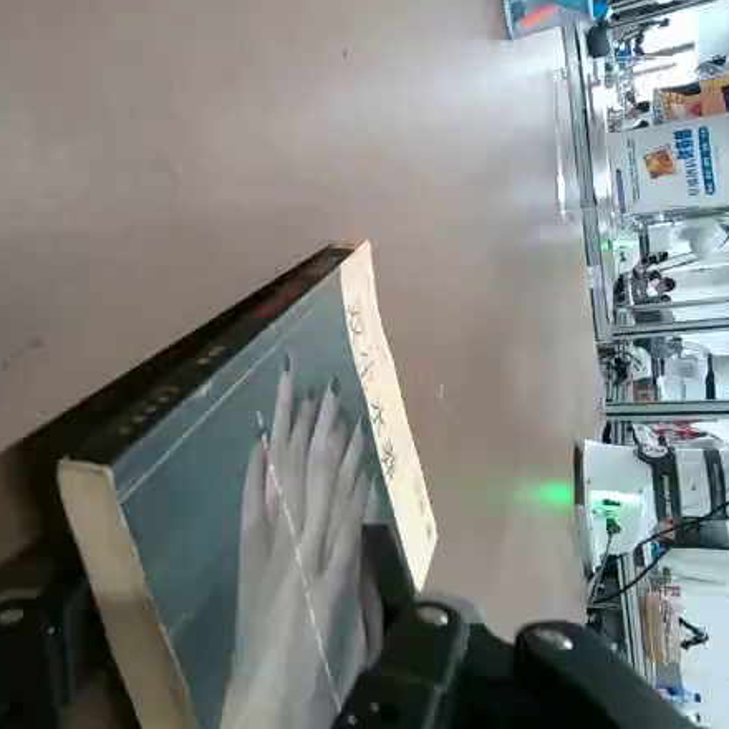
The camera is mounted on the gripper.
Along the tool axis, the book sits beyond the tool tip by 14 mm.
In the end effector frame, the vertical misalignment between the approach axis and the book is 5 mm up.
